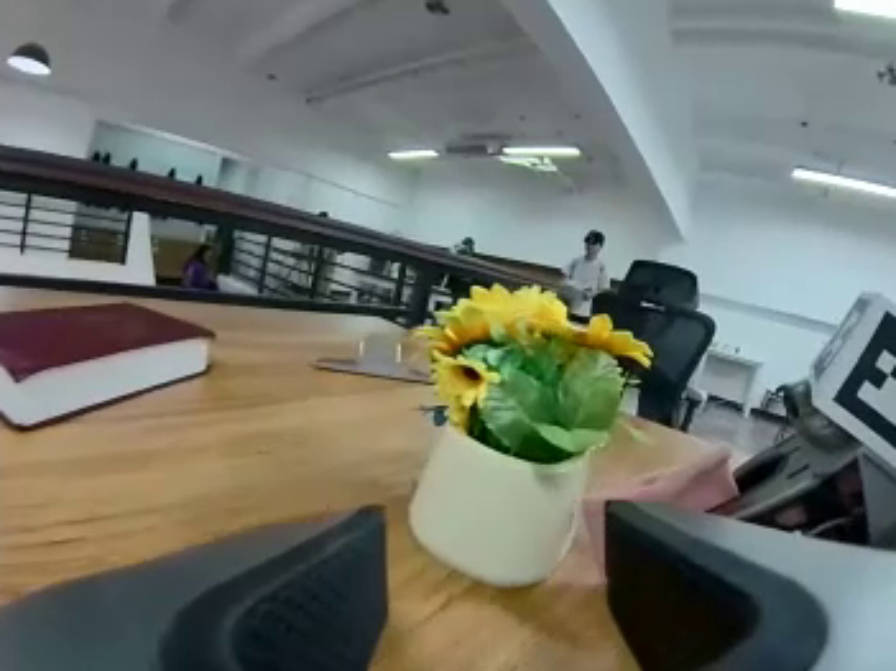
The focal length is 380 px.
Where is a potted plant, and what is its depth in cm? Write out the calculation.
Position in the image: (529, 383)
Edges: (441, 557), (554, 297)
Size in the image = √((554 − 441)² + (557 − 297)²) = 283 px
Actual size ≈ 17.5 cm
Distance = focal length × actual size ÷ size in the image = 380 × 17.5 ÷ 283 = 23.5 cm
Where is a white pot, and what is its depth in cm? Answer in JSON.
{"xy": [496, 516], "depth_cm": 19.5}
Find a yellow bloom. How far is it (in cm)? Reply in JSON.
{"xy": [608, 340], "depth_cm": 24.4}
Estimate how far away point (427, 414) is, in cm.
43.0
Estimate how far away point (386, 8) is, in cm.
306.2
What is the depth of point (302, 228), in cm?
85.5
